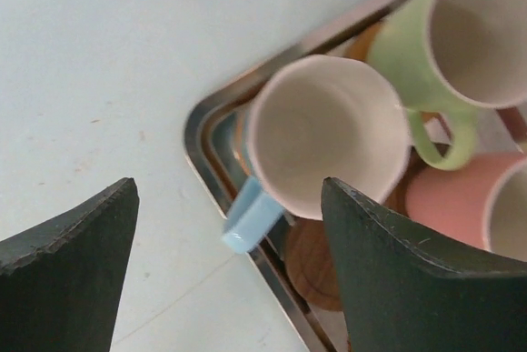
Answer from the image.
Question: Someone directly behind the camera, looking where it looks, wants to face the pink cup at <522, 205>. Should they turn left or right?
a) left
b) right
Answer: b) right

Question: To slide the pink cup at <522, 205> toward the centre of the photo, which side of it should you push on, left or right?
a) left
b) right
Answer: b) right

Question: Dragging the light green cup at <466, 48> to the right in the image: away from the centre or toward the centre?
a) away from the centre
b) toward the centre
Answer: a) away from the centre

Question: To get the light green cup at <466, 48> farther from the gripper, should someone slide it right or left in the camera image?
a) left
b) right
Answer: b) right

